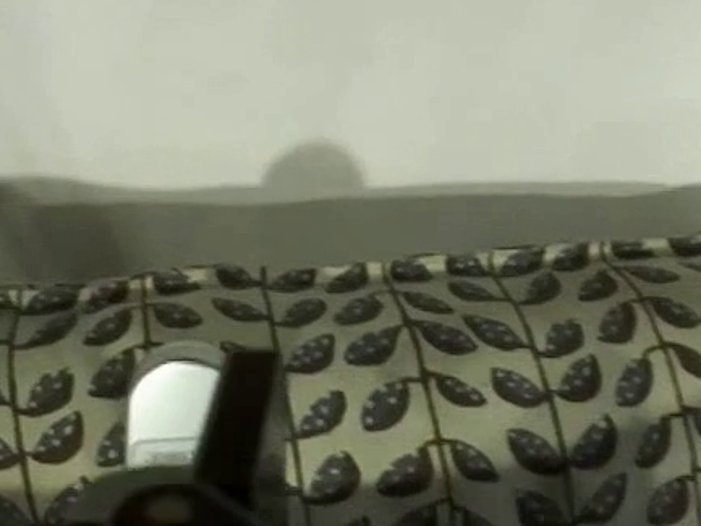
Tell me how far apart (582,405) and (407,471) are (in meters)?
0.06

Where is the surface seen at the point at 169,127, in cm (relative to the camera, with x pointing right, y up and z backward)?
(-7.1, 5.4, -47.0)

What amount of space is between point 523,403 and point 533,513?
0.117 ft

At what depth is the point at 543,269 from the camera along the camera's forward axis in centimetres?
43.2

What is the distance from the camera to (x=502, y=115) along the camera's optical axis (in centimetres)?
47.1

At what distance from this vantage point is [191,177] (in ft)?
1.57

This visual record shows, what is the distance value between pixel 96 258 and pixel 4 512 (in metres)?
0.14

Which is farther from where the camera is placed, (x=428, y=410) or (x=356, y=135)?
(x=356, y=135)

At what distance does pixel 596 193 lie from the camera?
485 millimetres

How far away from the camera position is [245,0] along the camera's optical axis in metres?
0.45

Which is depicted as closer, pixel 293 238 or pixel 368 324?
pixel 368 324

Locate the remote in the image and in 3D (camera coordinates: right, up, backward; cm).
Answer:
(170, 411), at (-5.2, -4.4, -34.7)

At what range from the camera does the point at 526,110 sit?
471 millimetres

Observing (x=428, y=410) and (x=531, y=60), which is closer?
(x=428, y=410)

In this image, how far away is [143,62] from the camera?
45.9cm

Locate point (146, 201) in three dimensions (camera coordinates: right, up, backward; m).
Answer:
(-0.082, 0.025, -0.482)

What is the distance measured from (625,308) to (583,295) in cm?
1.5

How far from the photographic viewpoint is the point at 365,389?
387 mm
